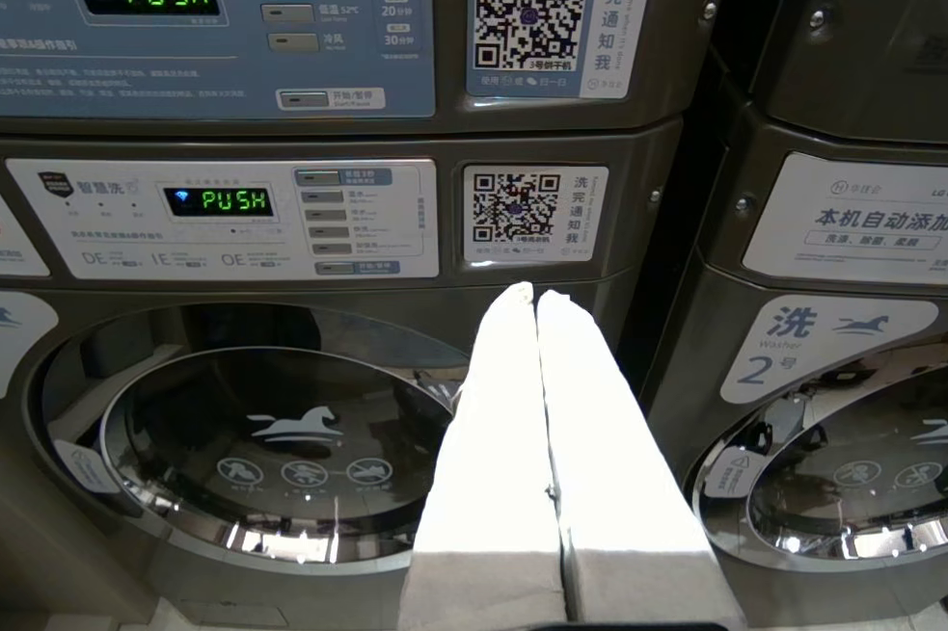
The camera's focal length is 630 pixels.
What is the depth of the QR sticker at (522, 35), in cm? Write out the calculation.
True size ≈ 6.4 cm
Opposite edges: (473, 35), (581, 35)
Size in the image = 581 − 473 = 108 px
Distance from the camera = focal length × true size ÷ size in the image = 630 × 6.4 ÷ 108 = 37.3 cm
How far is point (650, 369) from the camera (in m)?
0.674
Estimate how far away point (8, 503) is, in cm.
81.7
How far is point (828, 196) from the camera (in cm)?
45.2
